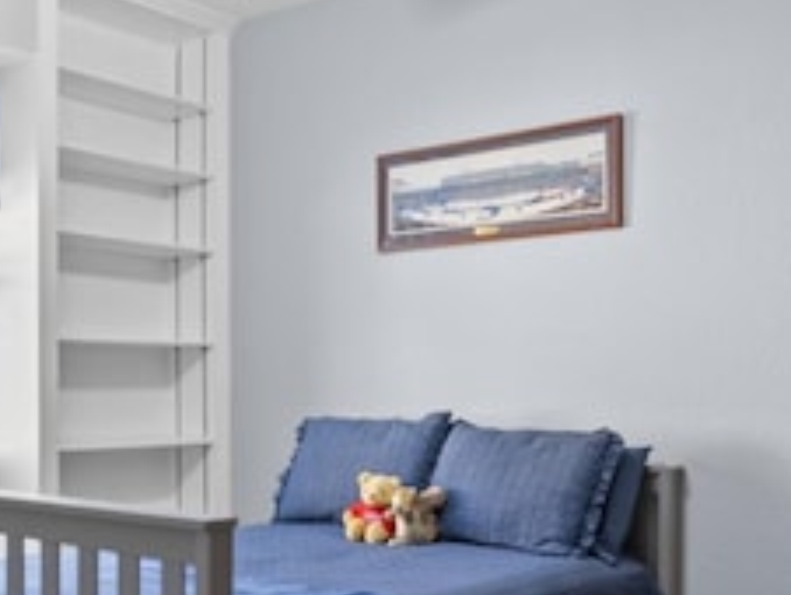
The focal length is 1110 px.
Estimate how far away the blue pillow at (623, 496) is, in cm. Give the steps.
Edges: (638, 445), (607, 561)
Real span ≈ 33.5 cm
Span in pixels = √((638 − 607)² + (561 − 445)²) = 120 px
Depth = focal length × real span ÷ span in pixels = 1110 × 33.5 ÷ 120 = 309.9 cm
